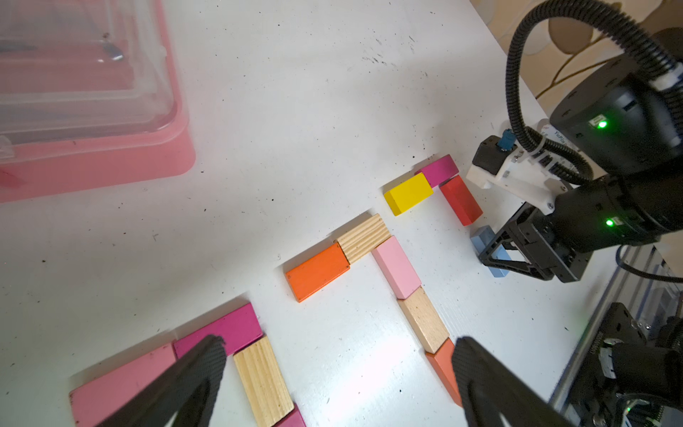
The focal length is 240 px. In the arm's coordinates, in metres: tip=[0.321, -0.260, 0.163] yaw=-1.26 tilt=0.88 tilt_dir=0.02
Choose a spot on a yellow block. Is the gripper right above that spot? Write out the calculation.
Yellow block: at (409, 193)
Going straight down, the gripper lands at: (289, 326)
Error right in the image ≈ 0.132 m
Error up in the image ≈ 0.140 m
Image right, in the arm's axes = (cos(yaw), sin(yaw)) = (cos(-1.26), sin(-1.26)) = (0.306, -0.952)
Image up, in the arm's axes = (-sin(yaw), cos(yaw)) = (0.952, 0.306)
Move = error right × image right + error up × image up = 0.132 × (0.306, -0.952) + 0.140 × (0.952, 0.306) = (0.174, -0.083) m
New position = tip + move = (0.321, -0.260) + (0.174, -0.083) = (0.495, -0.343) m
Distance to move = √(0.174² + (-0.083)²) = 0.193 m
Lined up (within 0.02 m)? 0.193 ≥ 0.02, so no
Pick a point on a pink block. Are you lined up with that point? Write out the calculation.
Pink block: at (390, 255)
Going straight down, the gripper lands at: (289, 326)
Error right in the image ≈ 0.102 m
Error up in the image ≈ 0.066 m
Image right, in the arm's axes = (cos(yaw), sin(yaw)) = (cos(-1.26), sin(-1.26)) = (0.306, -0.952)
Image up, in the arm's axes = (-sin(yaw), cos(yaw)) = (0.952, 0.306)
Move = error right × image right + error up × image up = 0.102 × (0.306, -0.952) + 0.066 × (0.952, 0.306) = (0.094, -0.077) m
New position = tip + move = (0.321, -0.260) + (0.094, -0.077) = (0.415, -0.337) m
Distance to move = √(0.094² + (-0.077)²) = 0.122 m
Lined up (within 0.02 m)? 0.122 ≥ 0.02, so no
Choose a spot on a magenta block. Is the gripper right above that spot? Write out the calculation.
Magenta block: at (238, 328)
Going straight down, the gripper lands at: (289, 326)
Error right in the image ≈ -0.043 m
Error up in the image ≈ 0.000 m
Image right, in the arm's axes = (cos(yaw), sin(yaw)) = (cos(-1.26), sin(-1.26)) = (0.306, -0.952)
Image up, in the arm's axes = (-sin(yaw), cos(yaw)) = (0.952, 0.306)
Move = error right × image right + error up × image up = -0.043 × (0.306, -0.952) + 0.000 × (0.952, 0.306) = (-0.013, 0.041) m
New position = tip + move = (0.321, -0.260) + (-0.013, 0.041) = (0.308, -0.219) m
Distance to move = √((-0.013)² + 0.041²) = 0.043 m
Lined up (within 0.02 m)? 0.043 ≥ 0.02, so no
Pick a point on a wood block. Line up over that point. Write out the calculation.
Wood block: at (269, 397)
Going straight down, the gripper lands at: (289, 326)
Error right in the image ≈ -0.013 m
Error up in the image ≈ -0.048 m
Image right, in the arm's axes = (cos(yaw), sin(yaw)) = (cos(-1.26), sin(-1.26)) = (0.306, -0.952)
Image up, in the arm's axes = (-sin(yaw), cos(yaw)) = (0.952, 0.306)
Move = error right × image right + error up × image up = -0.013 × (0.306, -0.952) + (-0.048) × (0.952, 0.306) = (-0.050, -0.002) m
New position = tip + move = (0.321, -0.260) + (-0.050, -0.002) = (0.271, -0.262) m
Distance to move = √((-0.050)² + (-0.002)²) = 0.050 m
Lined up to begin with (within 0.02 m)? 0.050 ≥ 0.02, so no
